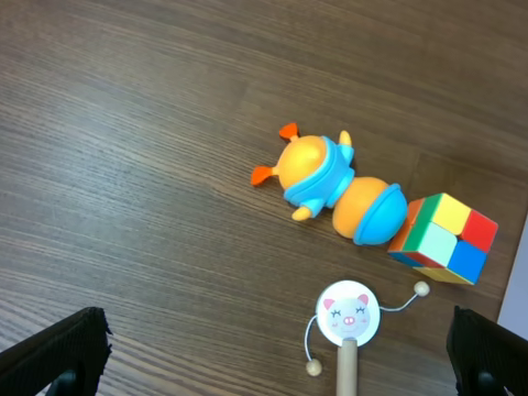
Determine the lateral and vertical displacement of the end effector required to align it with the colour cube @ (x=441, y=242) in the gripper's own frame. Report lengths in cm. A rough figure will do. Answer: 11 centimetres right; 7 centimetres down
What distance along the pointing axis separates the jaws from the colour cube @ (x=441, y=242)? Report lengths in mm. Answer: 143 millimetres
